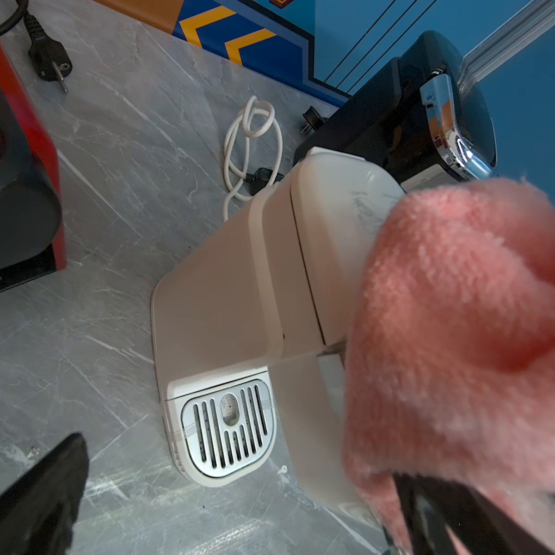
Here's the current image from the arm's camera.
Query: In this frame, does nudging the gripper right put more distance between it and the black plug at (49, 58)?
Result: Yes
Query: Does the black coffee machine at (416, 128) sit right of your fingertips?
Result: Yes
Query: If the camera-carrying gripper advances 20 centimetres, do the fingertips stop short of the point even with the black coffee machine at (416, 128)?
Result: Yes
